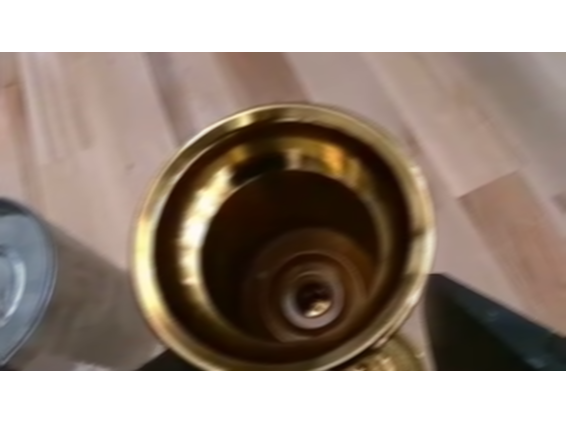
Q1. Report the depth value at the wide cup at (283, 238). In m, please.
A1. 0.092 meters

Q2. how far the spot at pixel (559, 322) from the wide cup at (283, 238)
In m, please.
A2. 0.184 meters

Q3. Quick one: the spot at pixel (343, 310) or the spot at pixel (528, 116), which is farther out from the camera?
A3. the spot at pixel (528, 116)

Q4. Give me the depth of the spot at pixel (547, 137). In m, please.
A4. 0.253 meters

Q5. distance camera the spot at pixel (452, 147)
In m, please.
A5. 0.262 meters

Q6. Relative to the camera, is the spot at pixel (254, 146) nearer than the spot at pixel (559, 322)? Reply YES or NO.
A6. YES

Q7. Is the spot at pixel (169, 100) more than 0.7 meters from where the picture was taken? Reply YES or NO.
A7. NO

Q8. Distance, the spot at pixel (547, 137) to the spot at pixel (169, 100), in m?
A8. 0.231 meters

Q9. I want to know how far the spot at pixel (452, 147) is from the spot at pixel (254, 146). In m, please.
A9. 0.212 meters

